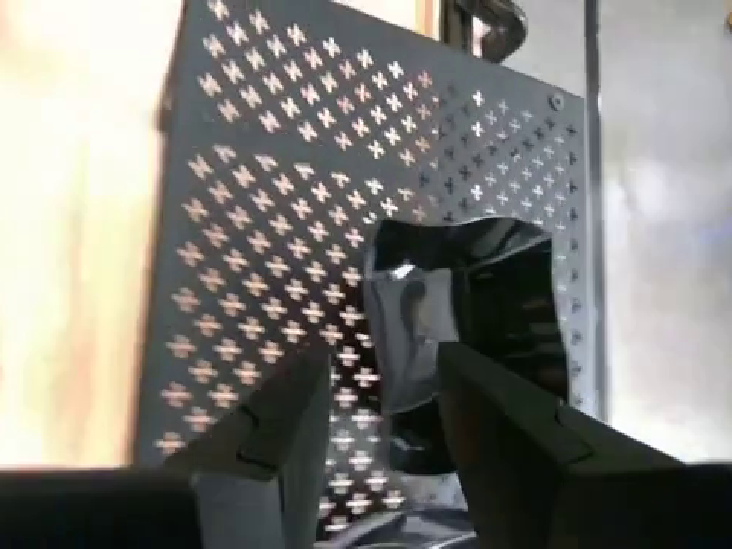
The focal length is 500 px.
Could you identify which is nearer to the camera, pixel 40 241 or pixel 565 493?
pixel 565 493

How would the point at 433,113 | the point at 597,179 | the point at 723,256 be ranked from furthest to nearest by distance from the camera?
1. the point at 723,256
2. the point at 597,179
3. the point at 433,113

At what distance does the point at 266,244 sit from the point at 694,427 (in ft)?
7.157

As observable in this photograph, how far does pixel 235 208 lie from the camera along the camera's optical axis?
0.180 meters

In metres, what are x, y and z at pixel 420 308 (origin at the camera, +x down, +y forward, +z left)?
(0.014, 0.198, -0.021)

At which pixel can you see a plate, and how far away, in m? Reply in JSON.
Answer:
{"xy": [471, 298], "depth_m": 0.218}

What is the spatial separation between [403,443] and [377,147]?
122 millimetres

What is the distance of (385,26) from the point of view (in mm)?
225

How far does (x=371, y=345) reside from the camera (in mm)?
201

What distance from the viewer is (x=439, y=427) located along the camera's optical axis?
0.622ft

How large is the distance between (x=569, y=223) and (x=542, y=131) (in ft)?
0.166

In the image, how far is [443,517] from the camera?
0.639 ft

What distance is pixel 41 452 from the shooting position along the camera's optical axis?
0.252m

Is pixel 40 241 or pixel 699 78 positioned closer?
pixel 40 241

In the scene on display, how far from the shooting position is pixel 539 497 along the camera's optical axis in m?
0.064

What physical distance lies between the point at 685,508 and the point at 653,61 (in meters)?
2.488

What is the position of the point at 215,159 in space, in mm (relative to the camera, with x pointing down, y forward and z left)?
(-42, 179, 55)

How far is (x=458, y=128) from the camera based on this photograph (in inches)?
9.38
